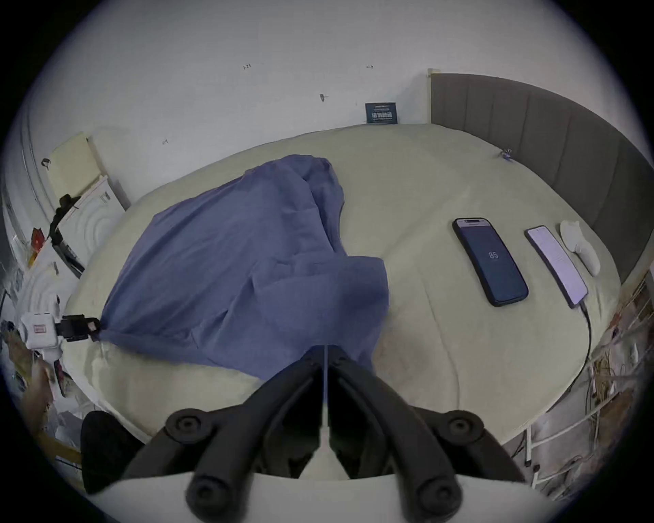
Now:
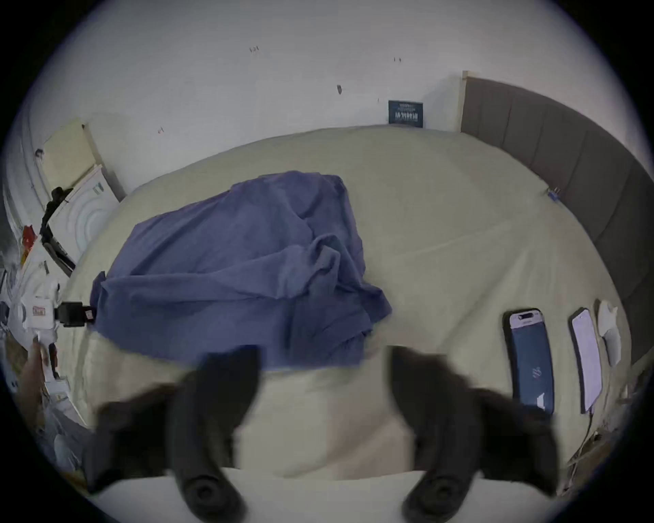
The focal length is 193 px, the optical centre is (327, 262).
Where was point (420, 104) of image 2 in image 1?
[393, 104]
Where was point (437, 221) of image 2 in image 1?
[397, 176]
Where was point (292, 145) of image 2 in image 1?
[286, 146]
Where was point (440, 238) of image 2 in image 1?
[398, 184]
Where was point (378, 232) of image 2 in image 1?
[354, 185]
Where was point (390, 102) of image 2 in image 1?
[367, 105]
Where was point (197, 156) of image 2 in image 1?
[199, 163]
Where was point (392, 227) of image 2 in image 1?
[363, 182]
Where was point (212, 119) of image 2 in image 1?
[213, 130]
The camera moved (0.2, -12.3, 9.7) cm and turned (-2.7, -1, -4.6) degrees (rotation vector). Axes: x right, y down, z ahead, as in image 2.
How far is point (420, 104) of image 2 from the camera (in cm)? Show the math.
In image 1: (393, 104)
Lens distortion: too large to triangulate
Depth by eye ≈ 65.0 cm
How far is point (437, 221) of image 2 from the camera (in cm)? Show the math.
In image 1: (397, 176)
Lens distortion: too large to triangulate
Depth by eye ≈ 25.6 cm
